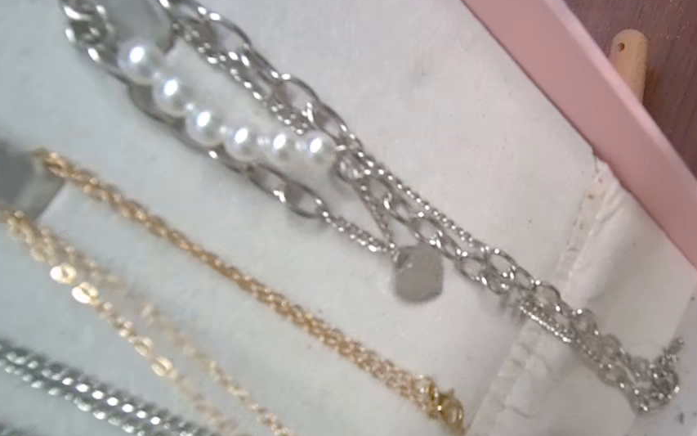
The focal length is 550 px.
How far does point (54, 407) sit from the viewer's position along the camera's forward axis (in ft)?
0.408

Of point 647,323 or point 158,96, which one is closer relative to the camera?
point 158,96

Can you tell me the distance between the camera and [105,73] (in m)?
0.122

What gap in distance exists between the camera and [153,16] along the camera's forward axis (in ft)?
0.402

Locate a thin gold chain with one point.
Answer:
(256, 286)

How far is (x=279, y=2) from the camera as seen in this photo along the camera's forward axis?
5.12 inches

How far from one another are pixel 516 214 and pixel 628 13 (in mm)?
266

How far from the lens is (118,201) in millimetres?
125

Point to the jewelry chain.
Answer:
[495,271]

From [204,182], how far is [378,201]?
3.8cm

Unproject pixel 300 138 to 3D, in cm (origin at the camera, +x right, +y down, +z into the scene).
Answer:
(-0.9, -1.6, 13.1)

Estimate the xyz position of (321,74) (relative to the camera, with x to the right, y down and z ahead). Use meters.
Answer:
(-0.004, -0.030, 0.134)

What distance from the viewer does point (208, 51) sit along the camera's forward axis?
4.96 inches

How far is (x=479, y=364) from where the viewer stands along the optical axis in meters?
0.156

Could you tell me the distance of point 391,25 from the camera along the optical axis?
0.138 metres

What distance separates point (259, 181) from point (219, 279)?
0.071 ft

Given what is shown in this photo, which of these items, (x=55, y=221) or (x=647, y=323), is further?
(x=647, y=323)

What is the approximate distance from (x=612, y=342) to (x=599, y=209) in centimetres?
4.0
